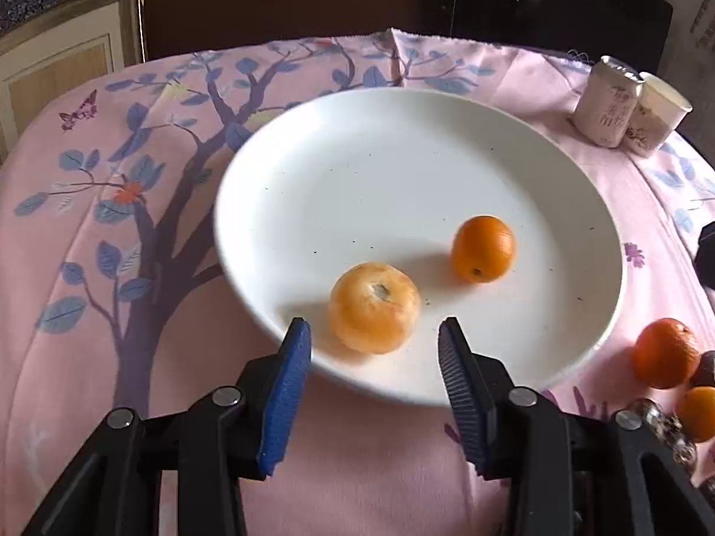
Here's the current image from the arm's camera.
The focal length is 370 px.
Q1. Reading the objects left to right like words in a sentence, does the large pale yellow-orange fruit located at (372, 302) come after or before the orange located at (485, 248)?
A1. before

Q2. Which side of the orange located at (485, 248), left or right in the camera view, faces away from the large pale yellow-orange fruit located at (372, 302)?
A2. right

